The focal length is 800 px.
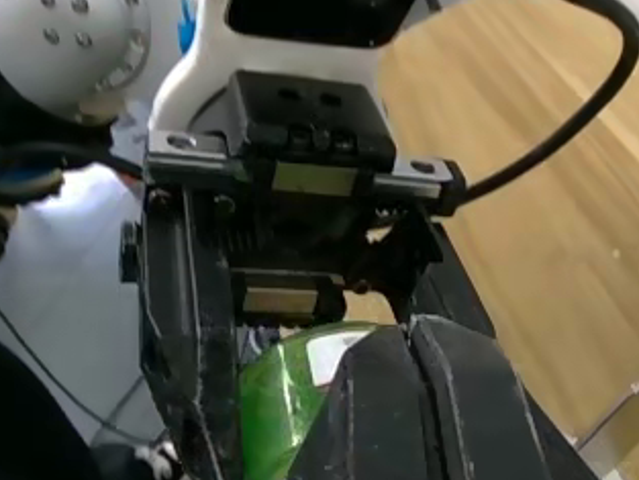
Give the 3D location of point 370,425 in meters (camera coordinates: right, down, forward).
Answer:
(0.005, 0.017, 0.071)

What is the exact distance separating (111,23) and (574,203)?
0.361 meters

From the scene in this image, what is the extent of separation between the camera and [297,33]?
0.580ft

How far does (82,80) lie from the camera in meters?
0.288

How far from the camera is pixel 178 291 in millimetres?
161

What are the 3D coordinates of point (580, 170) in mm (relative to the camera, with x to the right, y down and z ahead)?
(185, -48, 556)

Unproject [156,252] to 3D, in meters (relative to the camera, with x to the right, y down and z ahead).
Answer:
(-0.034, 0.003, 0.167)

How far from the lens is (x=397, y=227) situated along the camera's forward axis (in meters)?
0.195

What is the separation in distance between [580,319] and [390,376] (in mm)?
422

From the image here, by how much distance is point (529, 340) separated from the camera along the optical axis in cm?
47.6

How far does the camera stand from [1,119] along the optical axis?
30.6cm

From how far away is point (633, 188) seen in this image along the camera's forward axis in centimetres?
52.0

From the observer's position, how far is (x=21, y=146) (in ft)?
1.028

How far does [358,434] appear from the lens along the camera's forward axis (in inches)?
2.74

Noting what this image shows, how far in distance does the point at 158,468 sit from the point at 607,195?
0.799 meters

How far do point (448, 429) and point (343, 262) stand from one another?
5.15 inches

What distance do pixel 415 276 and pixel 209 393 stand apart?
0.223 ft
